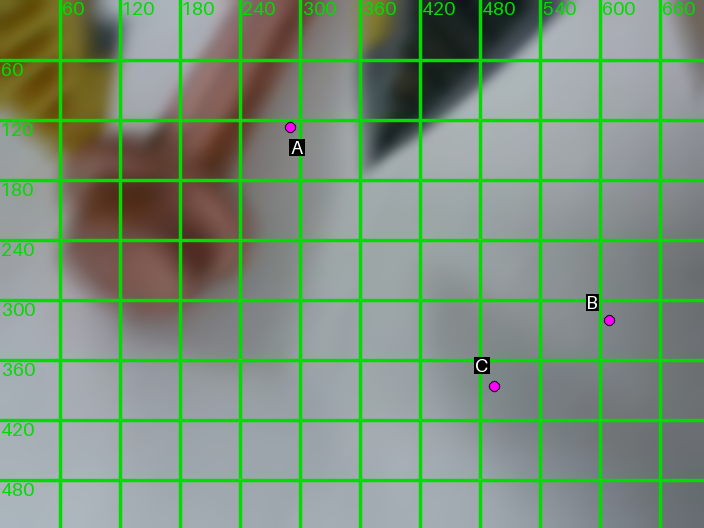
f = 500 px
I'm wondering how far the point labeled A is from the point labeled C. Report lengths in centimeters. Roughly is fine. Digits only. 9
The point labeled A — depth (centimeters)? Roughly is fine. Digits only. 12
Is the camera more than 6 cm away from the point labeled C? Yep
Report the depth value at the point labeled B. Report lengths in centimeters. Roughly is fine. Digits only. 12
